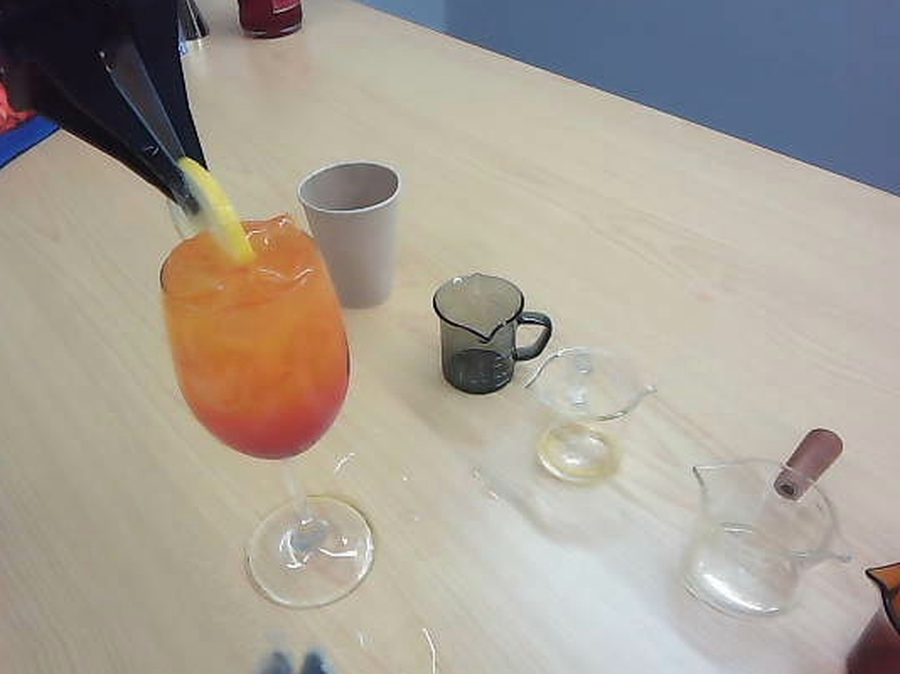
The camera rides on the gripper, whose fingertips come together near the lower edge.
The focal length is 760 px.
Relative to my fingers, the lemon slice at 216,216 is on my left.
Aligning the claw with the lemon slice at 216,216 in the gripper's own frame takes 0.057 meters left and 0.026 meters down.
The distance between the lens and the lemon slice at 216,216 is 0.305 meters.
